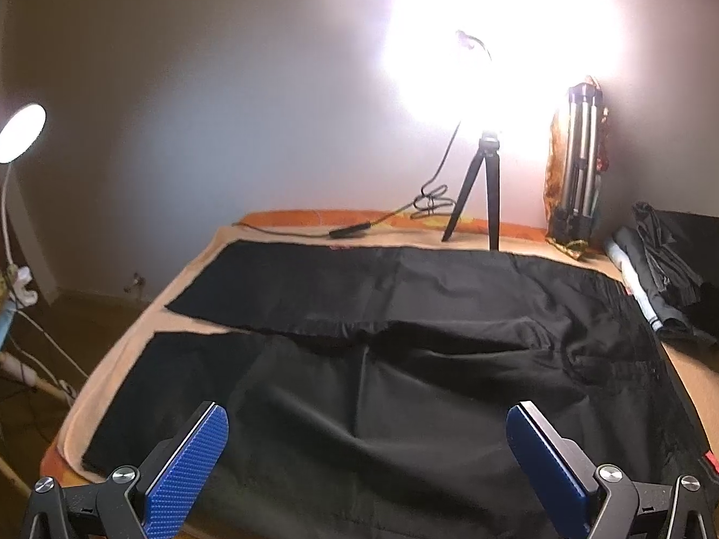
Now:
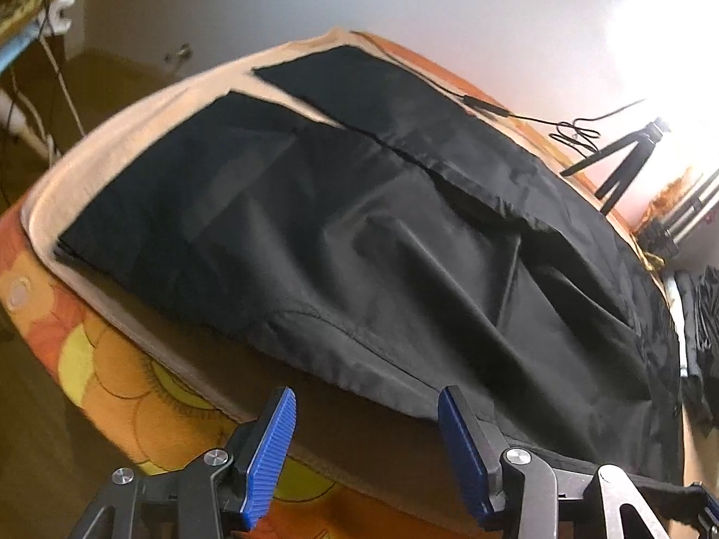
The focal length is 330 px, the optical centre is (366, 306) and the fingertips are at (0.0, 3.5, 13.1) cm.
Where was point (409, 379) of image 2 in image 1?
[286, 505]
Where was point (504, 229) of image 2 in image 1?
[355, 345]
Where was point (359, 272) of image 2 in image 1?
[242, 435]
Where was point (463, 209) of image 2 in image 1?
[324, 346]
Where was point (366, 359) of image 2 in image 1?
[251, 499]
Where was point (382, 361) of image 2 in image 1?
[264, 497]
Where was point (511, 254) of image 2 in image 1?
[360, 364]
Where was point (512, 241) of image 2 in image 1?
[361, 353]
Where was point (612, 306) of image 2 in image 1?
[492, 344]
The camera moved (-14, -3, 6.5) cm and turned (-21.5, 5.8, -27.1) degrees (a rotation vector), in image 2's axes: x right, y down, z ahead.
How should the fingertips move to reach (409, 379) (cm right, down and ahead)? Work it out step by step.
Match in image 1: (286, 505)
Lens distortion: too large to triangulate
Depth by eye ≈ 14.8 cm
Right of the camera = (x - centre x) * depth / focal length = (409 - 366) * 14.8 / 330 = 1.9 cm
Down from the camera = (y - centre y) * depth / focal length = (379 - 306) * 14.8 / 330 = 3.3 cm
From the fingertips = (right, down, depth) - fingertips = (1.9, 3.3, 14.8) - (0.0, 3.5, 13.1) = (1.9, -0.2, 1.7) cm
Would the fingertips close on that exact spot? no
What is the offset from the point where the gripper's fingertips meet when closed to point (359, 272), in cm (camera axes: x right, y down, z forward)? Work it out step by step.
Match in image 1: (242, 435)
Lens distortion: too large to triangulate
Depth by eye ≈ 18.2 cm
Right of the camera = (x - centre x) * depth / focal length = (359 - 366) * 18.2 / 330 = -0.4 cm
Down from the camera = (y - centre y) * depth / focal length = (272 - 306) * 18.2 / 330 = -1.9 cm
From the fingertips = (right, down, depth) - fingertips = (-0.4, -1.9, 18.2) - (0.0, 3.5, 13.1) = (-0.4, -5.4, 5.1) cm
Would the fingertips close on that exact spot? no
